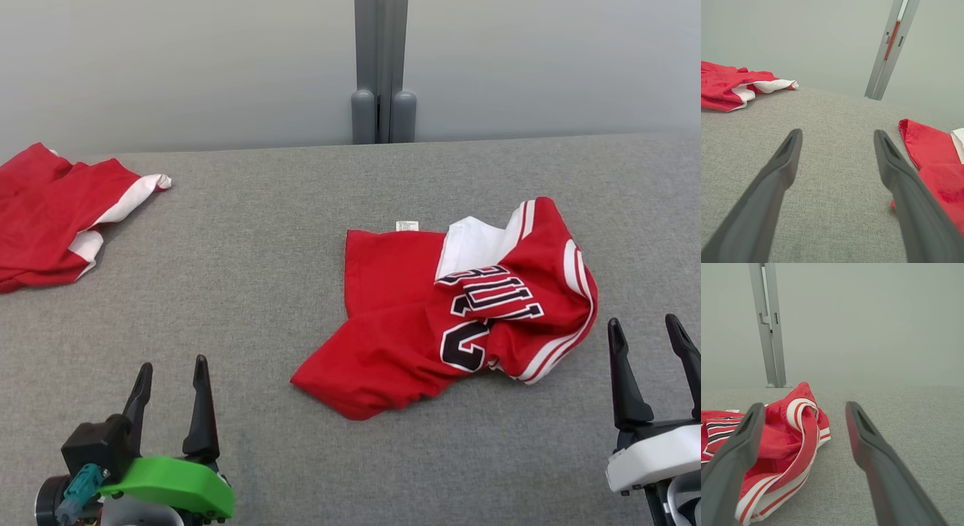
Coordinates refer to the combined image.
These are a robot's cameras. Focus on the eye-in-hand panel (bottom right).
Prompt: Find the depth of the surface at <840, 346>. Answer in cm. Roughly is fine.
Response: 72

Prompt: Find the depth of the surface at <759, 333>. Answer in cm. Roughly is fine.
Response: 68

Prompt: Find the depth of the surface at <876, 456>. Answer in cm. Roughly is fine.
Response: 8

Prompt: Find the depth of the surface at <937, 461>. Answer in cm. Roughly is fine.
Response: 28

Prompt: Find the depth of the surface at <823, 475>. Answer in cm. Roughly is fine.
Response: 25

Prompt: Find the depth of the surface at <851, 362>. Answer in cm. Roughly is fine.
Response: 75

